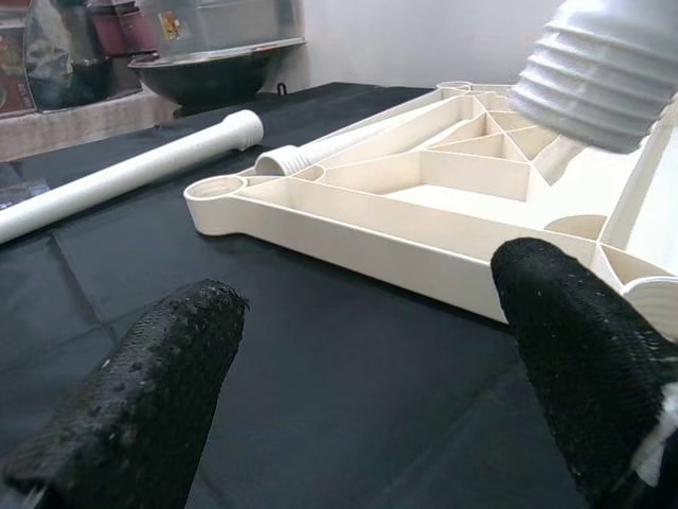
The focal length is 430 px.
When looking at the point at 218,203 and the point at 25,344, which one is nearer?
the point at 25,344

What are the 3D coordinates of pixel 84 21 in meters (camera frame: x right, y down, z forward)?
(-0.645, -0.575, 1.075)

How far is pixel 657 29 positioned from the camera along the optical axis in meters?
0.13

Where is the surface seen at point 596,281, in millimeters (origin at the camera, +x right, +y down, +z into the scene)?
(46, 6, 76)

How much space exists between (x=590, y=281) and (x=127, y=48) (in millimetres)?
1379

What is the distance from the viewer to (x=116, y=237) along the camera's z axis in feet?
1.27

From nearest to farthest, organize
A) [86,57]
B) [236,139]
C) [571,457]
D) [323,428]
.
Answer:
[571,457]
[323,428]
[236,139]
[86,57]

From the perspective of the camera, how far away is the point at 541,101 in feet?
0.49

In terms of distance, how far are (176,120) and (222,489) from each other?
2.360ft

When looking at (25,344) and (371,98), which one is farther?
(371,98)

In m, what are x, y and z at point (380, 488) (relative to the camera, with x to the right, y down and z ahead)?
(0.016, 0.093, 0.166)

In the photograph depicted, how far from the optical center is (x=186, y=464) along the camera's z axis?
7.1 centimetres

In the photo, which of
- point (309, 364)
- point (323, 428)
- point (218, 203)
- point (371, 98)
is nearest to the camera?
point (323, 428)

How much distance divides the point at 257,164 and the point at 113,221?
156 mm

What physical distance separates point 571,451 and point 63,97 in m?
1.28

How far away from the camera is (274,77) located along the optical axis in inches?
44.51

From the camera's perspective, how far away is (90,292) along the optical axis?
0.31 m

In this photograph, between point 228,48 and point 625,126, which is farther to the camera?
point 228,48

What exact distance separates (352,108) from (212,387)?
0.71 m

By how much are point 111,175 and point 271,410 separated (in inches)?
14.61

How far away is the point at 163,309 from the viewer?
0.08 metres

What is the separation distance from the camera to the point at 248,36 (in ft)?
3.11

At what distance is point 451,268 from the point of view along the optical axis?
25.1 centimetres
